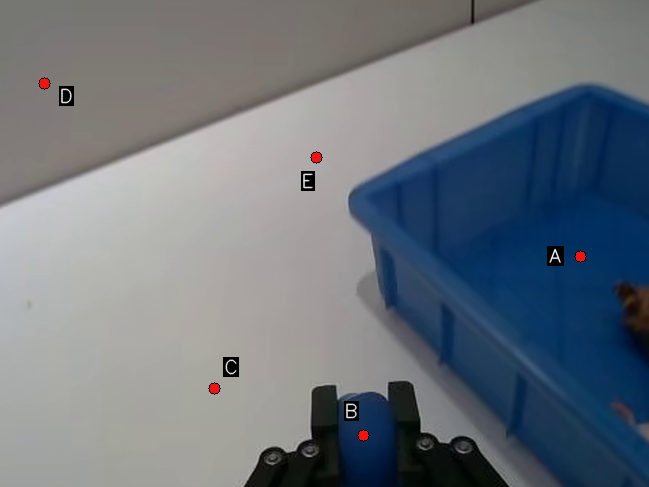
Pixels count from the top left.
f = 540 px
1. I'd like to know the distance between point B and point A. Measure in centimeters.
Roughly 19.4 centimeters
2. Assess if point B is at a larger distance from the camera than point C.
Nope
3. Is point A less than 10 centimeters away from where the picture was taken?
Nope
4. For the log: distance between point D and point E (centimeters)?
Roughly 20.7 centimeters
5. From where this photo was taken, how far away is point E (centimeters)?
Roughly 40.8 centimeters
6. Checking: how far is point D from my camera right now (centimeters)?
Roughly 39.0 centimeters
